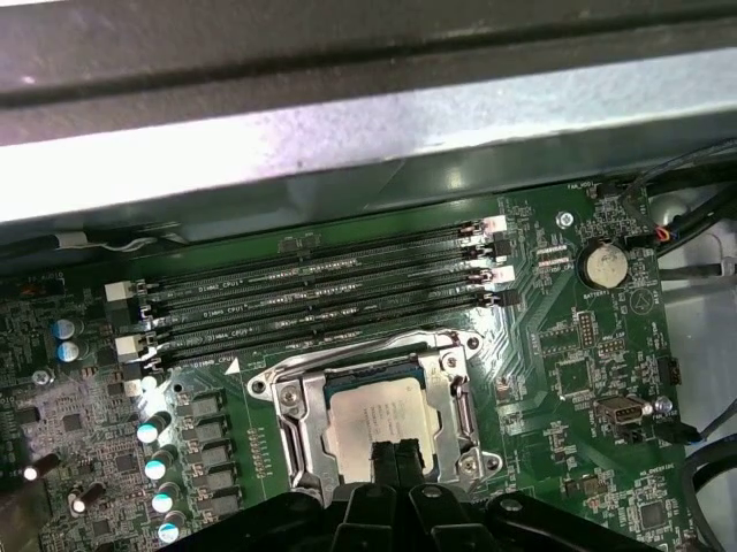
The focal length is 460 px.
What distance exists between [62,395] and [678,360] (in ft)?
0.934

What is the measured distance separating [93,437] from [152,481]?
0.030m

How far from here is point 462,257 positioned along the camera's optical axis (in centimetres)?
19.7

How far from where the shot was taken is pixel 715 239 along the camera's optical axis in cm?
23.4

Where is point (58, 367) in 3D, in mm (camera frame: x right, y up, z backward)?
(-123, -35, -181)

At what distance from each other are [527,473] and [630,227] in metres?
0.123

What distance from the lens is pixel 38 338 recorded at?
0.591 ft

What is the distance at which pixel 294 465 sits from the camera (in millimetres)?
191

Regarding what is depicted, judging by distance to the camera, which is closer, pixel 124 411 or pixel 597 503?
pixel 124 411

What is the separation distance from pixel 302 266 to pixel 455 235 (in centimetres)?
6.7

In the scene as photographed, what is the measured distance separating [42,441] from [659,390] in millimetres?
272

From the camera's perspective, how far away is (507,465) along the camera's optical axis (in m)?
0.206

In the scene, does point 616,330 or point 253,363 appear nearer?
point 253,363

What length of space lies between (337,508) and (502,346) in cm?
12.2

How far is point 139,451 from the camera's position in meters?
0.186

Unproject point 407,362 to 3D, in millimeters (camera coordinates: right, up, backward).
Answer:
(17, -35, -193)

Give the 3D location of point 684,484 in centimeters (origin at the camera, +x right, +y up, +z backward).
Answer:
(14.9, -9.6, -21.1)

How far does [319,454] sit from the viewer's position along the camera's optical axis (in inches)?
7.43

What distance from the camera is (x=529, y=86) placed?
46 millimetres

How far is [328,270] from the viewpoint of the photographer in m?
0.192
